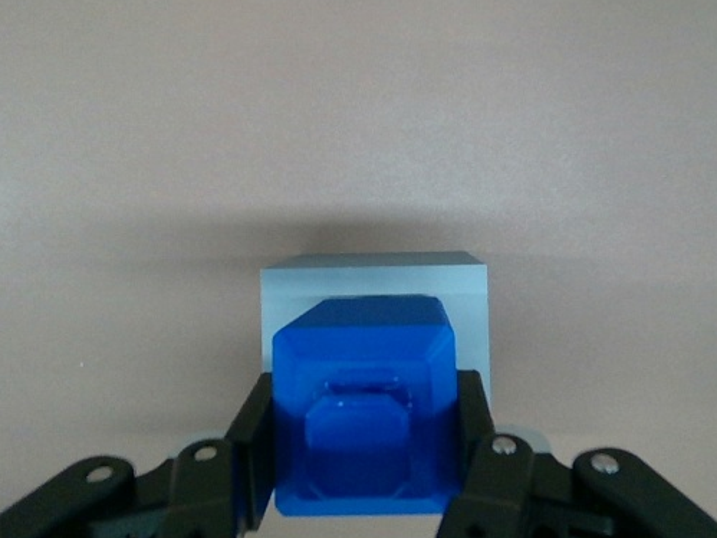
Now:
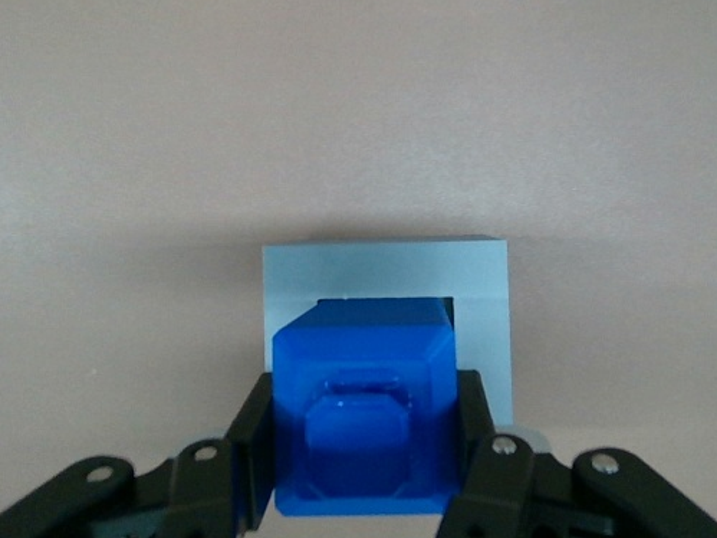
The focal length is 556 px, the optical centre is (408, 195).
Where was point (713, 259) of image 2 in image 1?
[669, 267]
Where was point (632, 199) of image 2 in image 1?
[596, 209]
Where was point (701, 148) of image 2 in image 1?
[661, 164]
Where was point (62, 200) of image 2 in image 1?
[53, 200]
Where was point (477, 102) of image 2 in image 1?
[453, 115]
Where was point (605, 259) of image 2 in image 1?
[569, 265]
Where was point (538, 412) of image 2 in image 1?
[503, 407]
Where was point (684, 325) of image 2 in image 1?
[640, 328]
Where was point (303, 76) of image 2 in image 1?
[288, 86]
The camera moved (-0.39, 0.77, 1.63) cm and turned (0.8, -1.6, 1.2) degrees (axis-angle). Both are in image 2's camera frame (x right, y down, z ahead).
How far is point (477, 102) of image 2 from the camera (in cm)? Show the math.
In image 1: (453, 115)
Lens distortion: small
Corrected for the turn = (453, 115) rotated by (-0.8, 1.6, -1.2) degrees = (467, 122)
Disparity in y = 122 − 102 = 20 px
Pixels from centre = 122 − 195 = -73 px
Depth = (focal length × move down − pixels from centre × move ahead) ÷ disparity = (556 × 0.77 − (-73) × 1.63) ÷ 20 = (428.12 − (-118.99)) ÷ 20 = 547.11 ÷ 20 = 27.4 cm
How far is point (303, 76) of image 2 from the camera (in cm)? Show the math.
In image 1: (288, 86)
Lens distortion: small
Corrected for the turn = (288, 86) rotated by (-0.8, 1.6, -1.2) degrees = (302, 97)
Disparity in y = 97 − 76 = 21 px
Pixels from centre = 97 − 195 = -98 px
Depth = (focal length × move down − pixels from centre × move ahead) ÷ disparity = (556 × 0.77 − (-98) × 1.63) ÷ 21 = (428.12 − (-159.74)) ÷ 21 = 587.86 ÷ 21 = 28.0 cm
